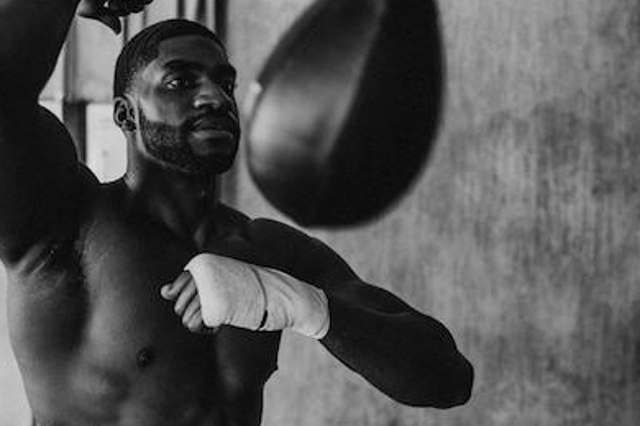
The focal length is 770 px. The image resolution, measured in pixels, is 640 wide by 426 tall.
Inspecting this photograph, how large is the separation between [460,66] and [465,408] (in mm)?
863

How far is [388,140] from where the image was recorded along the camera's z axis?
852mm

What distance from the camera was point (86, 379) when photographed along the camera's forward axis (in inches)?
48.8

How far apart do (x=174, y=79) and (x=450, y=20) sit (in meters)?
0.87

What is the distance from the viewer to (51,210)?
1208 millimetres

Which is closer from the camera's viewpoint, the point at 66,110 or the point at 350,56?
the point at 350,56

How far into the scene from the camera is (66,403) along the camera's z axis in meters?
1.25

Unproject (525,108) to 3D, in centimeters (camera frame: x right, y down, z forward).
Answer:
(49, -25, 187)

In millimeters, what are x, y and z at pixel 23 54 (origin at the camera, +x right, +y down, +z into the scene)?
(-420, -225, 1072)

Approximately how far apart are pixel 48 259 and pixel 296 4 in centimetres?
108

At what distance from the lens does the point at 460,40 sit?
6.24 ft

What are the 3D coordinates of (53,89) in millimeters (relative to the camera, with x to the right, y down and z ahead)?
(-750, -348, 2132)

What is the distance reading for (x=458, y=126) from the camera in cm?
192

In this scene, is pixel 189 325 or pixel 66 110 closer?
pixel 189 325

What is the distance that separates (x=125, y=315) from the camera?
49.1 inches

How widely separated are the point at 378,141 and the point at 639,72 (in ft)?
3.86

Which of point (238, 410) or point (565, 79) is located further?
point (565, 79)

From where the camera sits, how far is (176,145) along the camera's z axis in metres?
1.30

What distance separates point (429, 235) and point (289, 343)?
49 centimetres

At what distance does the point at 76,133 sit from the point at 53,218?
0.97m

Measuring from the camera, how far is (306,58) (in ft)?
2.75

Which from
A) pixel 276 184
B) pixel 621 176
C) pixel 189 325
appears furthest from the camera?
pixel 621 176

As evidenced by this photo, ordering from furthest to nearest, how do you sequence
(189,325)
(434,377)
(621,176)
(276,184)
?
(621,176) → (434,377) → (189,325) → (276,184)
